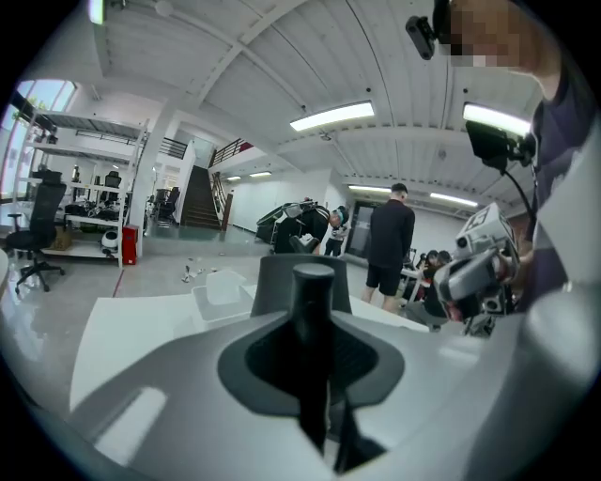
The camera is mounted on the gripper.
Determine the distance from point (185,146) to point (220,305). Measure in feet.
Around 29.7 ft.
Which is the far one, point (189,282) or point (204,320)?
Probably point (189,282).
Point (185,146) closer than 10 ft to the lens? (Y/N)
N
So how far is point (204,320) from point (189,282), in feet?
I get 6.4 ft.
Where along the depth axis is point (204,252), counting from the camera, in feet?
Somewhere near 8.4 ft.
